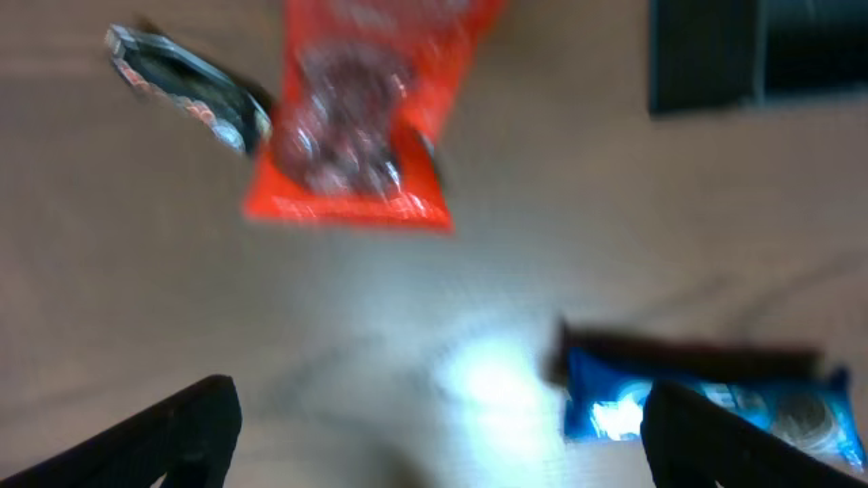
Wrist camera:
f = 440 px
(1) In the wrist camera image, does the gripper need to move up or down to point straight at the red-orange packet at (x=377, y=54)? Answer in a sentence.
Solution: The gripper should go up.
(2) What's the planar correction from the current tool axis to the Oreo packet at (x=800, y=411)? (Unit: cm) Round it. Answer in a sentence.
Solution: Move 21 cm to the right and 12 cm down to align with the Oreo packet at (x=800, y=411).
(3) Please estimate how far the red-orange packet at (x=377, y=54) lies ahead of the gripper tips along its pointing axis. (Unit: cm) Round it. Tell me briefly.
Solution: Estimated 19 cm.
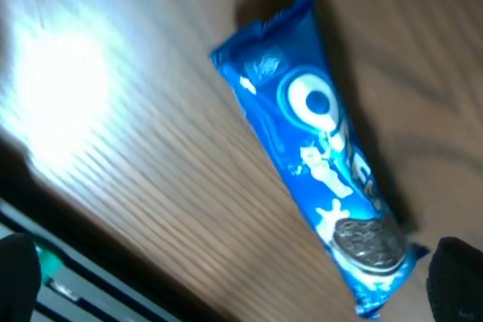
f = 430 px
(4) In the wrist camera image, does the gripper need to move up or down to point straight at the Oreo packet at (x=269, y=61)? Answer in a sentence.
Solution: The gripper should go up.
(5) Please estimate how far the Oreo packet lies ahead of the gripper tips along its pointing axis. (Unit: cm) Round it. Tell me briefly.
Solution: Estimated 10 cm.
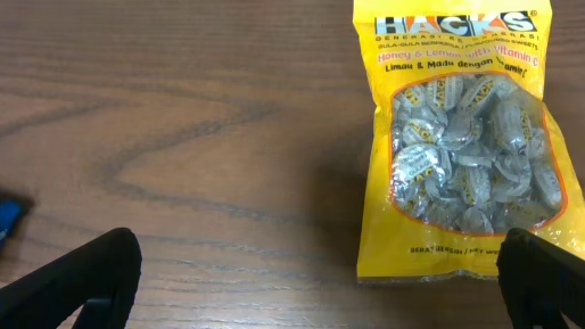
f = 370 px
(6) Please estimate how far the yellow packet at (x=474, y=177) lies ahead of the gripper tips along its pointing axis. (Unit: cm) Round it. Tell me briefly.
Solution: Estimated 8 cm.
